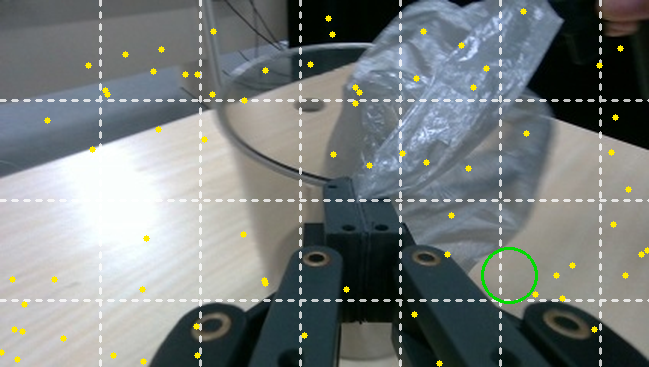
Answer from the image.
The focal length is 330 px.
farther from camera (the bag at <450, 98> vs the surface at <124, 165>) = surface at <124, 165>
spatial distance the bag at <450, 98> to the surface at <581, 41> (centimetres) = 14.6
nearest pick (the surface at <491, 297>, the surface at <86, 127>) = surface at <491, 297>
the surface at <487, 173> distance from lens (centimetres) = 12.4
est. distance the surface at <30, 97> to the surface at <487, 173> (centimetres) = 167.4
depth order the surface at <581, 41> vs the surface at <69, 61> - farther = surface at <69, 61>
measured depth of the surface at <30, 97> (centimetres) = 125.9
